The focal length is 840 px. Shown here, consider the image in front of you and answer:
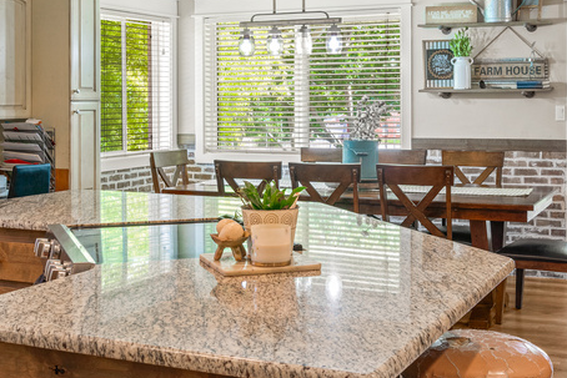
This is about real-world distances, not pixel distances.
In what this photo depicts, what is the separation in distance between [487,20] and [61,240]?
4200mm

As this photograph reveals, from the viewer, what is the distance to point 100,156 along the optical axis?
5.77 meters

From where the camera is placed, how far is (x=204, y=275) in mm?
2013

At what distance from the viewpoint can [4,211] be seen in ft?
9.97

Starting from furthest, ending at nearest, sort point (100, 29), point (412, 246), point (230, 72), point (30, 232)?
point (230, 72) → point (100, 29) → point (30, 232) → point (412, 246)

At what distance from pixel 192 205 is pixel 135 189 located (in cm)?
361

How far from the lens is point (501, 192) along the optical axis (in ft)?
15.8

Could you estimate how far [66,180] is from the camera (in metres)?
5.29

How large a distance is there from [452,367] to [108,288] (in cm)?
80

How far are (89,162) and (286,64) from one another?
2.01 meters

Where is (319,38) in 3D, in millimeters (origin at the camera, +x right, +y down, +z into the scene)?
(280, -1186, 6549)

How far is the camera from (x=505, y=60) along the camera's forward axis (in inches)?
235

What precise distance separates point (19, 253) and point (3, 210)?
0.93 ft

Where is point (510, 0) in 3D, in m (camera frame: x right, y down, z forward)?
(1.59, -1.32, 5.78)

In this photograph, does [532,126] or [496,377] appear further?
[532,126]

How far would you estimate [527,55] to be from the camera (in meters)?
5.93

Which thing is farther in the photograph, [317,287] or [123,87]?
[123,87]

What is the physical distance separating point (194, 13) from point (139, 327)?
18.8ft

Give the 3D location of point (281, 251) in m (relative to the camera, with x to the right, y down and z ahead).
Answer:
(0.00, 0.15, 2.02)

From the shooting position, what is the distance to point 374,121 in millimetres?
5574

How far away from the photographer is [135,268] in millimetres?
2088

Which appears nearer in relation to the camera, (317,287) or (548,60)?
(317,287)

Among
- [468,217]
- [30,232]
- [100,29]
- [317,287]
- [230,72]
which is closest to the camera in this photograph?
[317,287]
